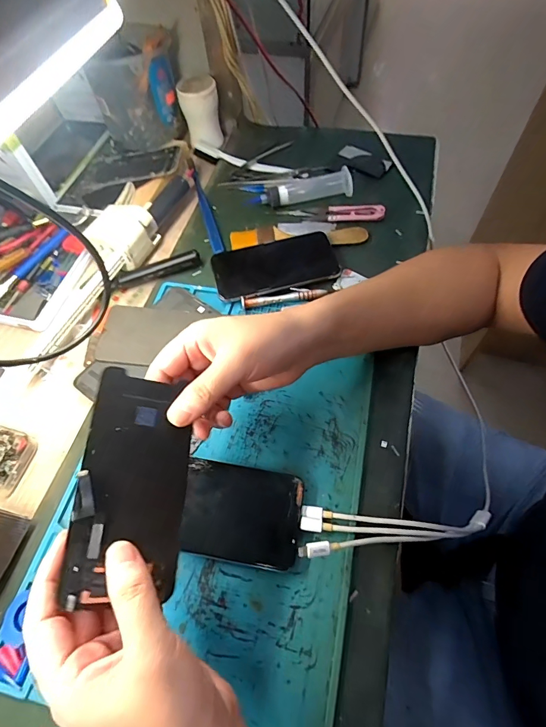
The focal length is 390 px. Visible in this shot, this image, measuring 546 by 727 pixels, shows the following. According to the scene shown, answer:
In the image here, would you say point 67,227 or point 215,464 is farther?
point 215,464

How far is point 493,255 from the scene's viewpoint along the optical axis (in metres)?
0.361

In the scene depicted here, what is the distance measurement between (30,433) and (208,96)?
476 mm

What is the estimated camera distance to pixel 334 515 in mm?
310

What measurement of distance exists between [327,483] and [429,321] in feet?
0.556

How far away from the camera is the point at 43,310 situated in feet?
1.446

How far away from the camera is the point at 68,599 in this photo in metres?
0.211

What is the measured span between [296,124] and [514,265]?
40.8 cm

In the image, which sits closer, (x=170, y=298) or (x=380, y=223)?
(x=170, y=298)

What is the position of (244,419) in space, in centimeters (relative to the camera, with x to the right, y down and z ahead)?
(-2.7, 5.2, 36.3)

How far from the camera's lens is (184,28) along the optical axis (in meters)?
0.511

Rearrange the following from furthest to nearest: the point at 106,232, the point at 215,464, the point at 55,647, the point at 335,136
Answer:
the point at 335,136 > the point at 106,232 > the point at 215,464 > the point at 55,647

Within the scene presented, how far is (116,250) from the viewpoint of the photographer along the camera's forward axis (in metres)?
0.442

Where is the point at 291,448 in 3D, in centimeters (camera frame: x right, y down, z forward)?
(1.7, 7.6, 34.7)

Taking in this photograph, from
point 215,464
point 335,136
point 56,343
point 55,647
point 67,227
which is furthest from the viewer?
point 335,136

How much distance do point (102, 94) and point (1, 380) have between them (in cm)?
39.0

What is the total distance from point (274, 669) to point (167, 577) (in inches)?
4.29

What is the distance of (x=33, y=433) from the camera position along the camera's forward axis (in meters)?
0.374

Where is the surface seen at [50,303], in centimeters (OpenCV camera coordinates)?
(-25.7, -7.0, 44.4)

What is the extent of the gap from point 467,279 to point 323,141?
0.347 metres

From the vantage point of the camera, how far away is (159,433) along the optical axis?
0.869ft

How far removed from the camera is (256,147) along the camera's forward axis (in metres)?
0.598

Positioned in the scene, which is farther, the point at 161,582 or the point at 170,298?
the point at 170,298
